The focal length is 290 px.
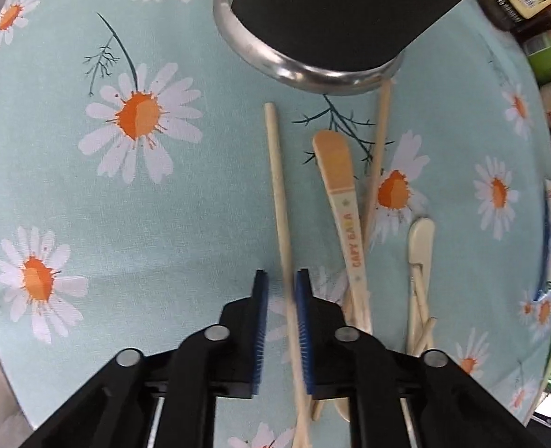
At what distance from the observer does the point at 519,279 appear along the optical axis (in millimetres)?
172

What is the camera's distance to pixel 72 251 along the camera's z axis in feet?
0.372

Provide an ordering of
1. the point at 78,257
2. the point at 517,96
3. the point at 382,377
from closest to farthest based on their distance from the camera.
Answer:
the point at 382,377 → the point at 78,257 → the point at 517,96

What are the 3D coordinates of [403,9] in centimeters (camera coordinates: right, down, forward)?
(4.8, -7.9, 7.7)

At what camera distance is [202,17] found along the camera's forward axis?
123 mm

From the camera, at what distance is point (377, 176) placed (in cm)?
13.9

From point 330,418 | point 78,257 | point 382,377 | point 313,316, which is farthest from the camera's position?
point 330,418

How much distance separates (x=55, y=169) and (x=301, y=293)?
0.130 m

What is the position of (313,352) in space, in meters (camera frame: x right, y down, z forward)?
(0.011, 0.037, 0.076)

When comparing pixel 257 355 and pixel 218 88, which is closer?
pixel 257 355

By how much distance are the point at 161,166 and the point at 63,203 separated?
55 millimetres

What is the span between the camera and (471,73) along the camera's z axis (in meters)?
0.161

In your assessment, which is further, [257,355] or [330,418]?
[330,418]

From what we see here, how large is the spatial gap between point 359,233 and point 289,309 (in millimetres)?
49

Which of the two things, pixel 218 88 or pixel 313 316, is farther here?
pixel 218 88

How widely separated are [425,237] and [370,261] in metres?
0.036

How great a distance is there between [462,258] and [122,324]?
7.80 inches

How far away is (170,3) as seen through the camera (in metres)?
0.119

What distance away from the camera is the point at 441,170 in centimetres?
15.2

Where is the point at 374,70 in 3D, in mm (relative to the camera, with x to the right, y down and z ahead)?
(53, -82, 133)

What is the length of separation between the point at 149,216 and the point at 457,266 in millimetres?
178

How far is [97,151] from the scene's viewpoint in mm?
116

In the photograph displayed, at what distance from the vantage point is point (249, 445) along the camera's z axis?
13.1cm
